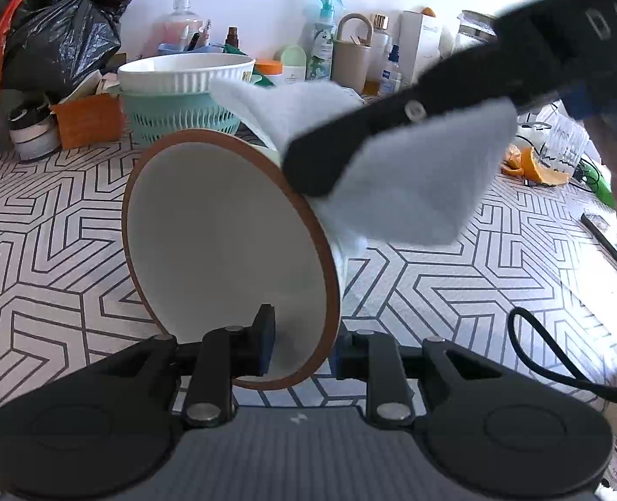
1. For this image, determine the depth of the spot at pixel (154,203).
12.7 cm
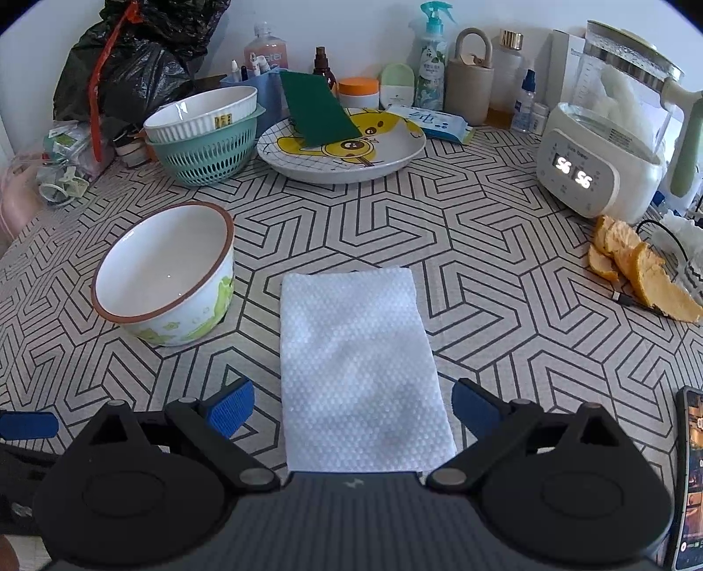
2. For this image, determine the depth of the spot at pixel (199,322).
19.4 cm
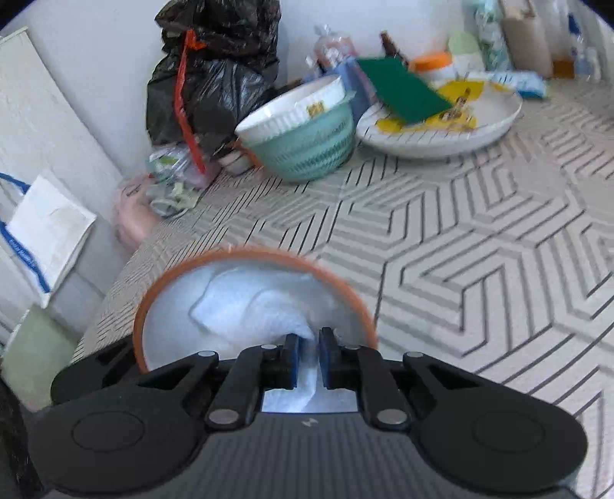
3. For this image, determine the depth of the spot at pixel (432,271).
18.0 cm
